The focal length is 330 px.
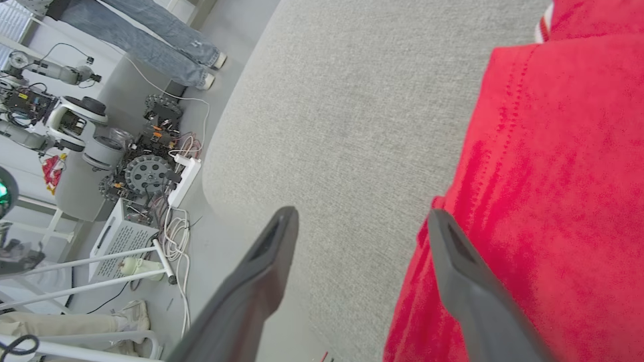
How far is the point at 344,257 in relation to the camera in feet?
0.711

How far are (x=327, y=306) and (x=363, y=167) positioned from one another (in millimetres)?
96

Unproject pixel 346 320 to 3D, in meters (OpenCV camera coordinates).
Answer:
(0.015, 0.086, 0.201)

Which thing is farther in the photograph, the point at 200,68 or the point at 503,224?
the point at 200,68

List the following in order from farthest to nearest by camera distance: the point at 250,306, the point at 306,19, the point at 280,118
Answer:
the point at 306,19
the point at 280,118
the point at 250,306

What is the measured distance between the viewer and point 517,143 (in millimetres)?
109

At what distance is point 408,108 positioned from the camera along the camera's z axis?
0.206 m

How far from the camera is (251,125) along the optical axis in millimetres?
382

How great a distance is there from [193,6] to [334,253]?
2.791 metres

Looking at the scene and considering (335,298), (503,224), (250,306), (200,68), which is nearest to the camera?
(250,306)

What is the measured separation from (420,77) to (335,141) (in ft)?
0.264

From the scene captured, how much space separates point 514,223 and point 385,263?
9.3 centimetres

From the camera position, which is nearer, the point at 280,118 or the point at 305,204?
the point at 305,204

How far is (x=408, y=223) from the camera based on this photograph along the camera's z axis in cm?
18.3

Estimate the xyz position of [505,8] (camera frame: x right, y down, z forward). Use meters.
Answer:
(0.102, -0.096, 0.174)

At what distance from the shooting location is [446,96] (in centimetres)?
18.6

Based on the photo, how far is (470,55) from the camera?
0.181m

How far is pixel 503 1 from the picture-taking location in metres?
0.176

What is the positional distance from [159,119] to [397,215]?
225.3cm

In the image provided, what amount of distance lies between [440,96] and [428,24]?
0.204 feet

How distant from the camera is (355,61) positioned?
0.880 ft

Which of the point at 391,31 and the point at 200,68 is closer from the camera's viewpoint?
the point at 391,31

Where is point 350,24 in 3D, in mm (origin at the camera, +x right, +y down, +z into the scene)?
(26, -140, 293)
